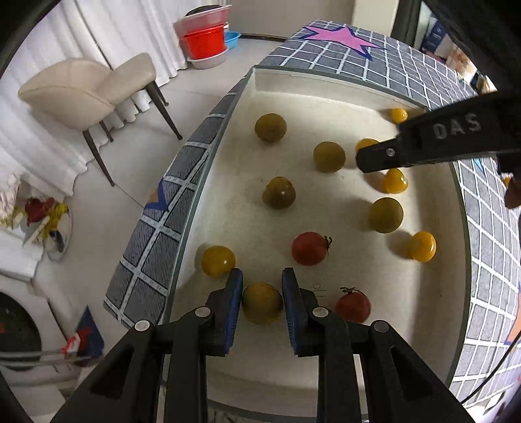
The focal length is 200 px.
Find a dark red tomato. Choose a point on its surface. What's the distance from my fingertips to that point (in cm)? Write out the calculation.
Where the fingertips would meet: pixel (262, 274), depth ≈ 13.1 cm
Dark red tomato: pixel (310, 247), depth ≈ 11.5 cm
Forward = object depth − fingertip depth = 11.5 − 13.1 = -1.6 cm
Right of the fingertips ≈ 2.8 cm
Down from the fingertips ≈ -2.0 cm
Distance = √(forward² + right² + down²) = √((-1.6)² + 2.8² + (-2.0)²) = 3.8 cm
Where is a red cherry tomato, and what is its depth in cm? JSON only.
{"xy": [353, 307], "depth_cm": 10.3}
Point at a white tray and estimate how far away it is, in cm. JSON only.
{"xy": [261, 376], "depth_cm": 10.5}
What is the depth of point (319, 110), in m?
0.18
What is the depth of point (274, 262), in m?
0.13
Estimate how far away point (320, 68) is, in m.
0.22
